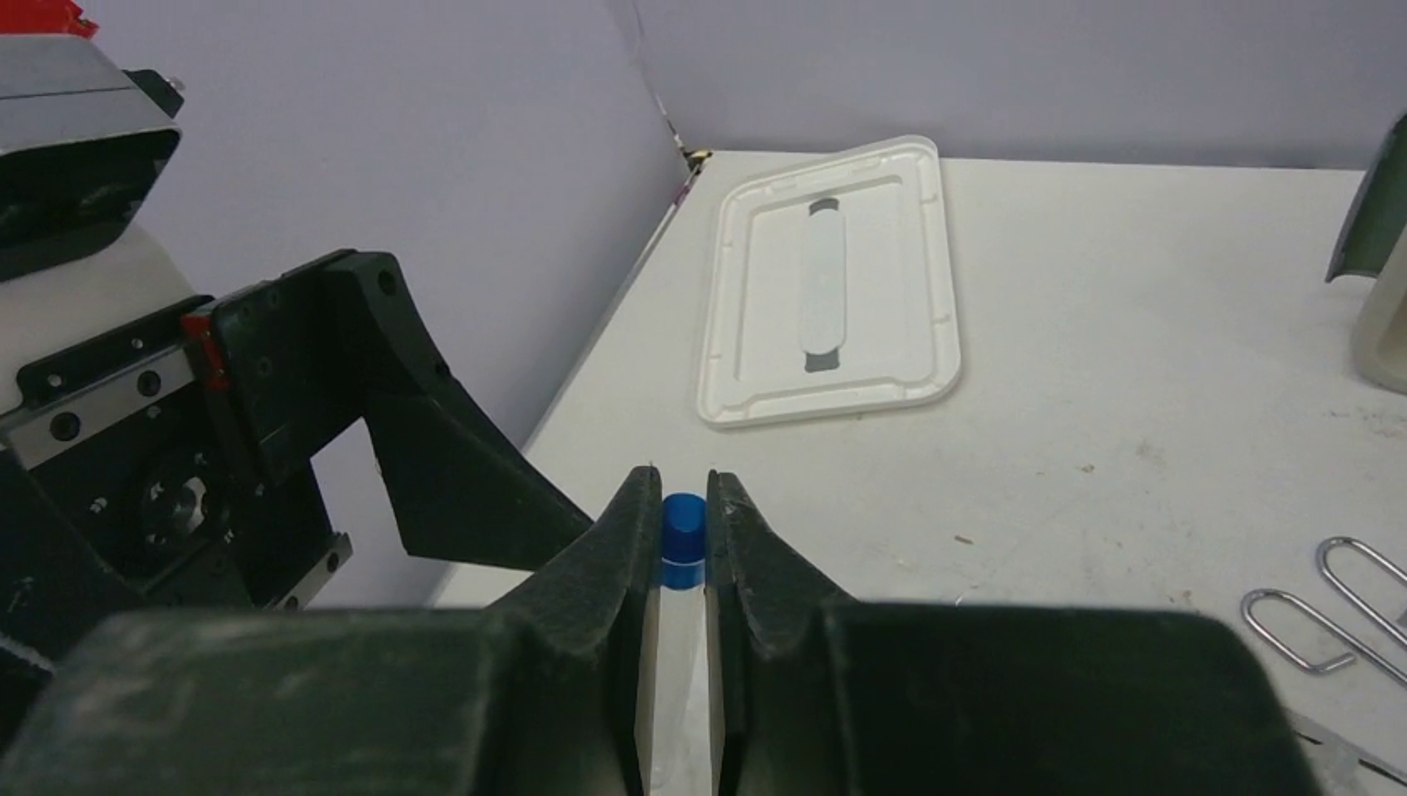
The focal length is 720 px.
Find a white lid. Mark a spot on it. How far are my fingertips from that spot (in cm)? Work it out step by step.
Where the fingertips would meet: pixel (683, 485), depth ≈ 14.9 cm
White lid: pixel (833, 307), depth ≈ 62.4 cm
Ahead = object depth − fingertip depth = 62.4 − 14.9 = 47.5 cm
Right of the fingertips ≈ 12.0 cm
Down from the fingertips ≈ -9.5 cm
Straight-line distance = √(ahead² + right² + down²) = √(47.5² + 12.0² + (-9.5)²) = 49.9 cm
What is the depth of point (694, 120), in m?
0.806
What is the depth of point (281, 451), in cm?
18.8
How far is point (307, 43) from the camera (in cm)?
50.4
